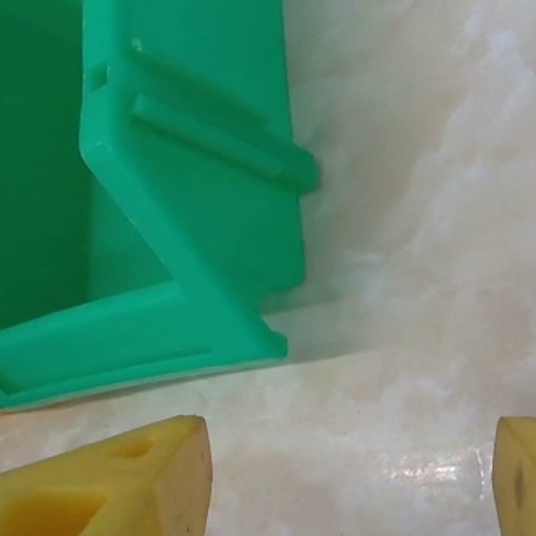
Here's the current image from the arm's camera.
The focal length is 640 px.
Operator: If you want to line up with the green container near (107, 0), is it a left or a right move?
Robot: That's left.
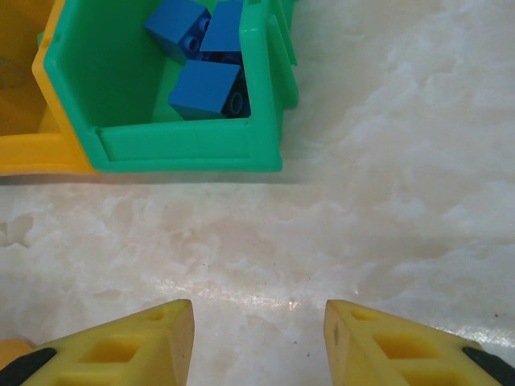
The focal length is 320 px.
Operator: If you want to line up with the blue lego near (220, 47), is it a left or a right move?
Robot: That's left.
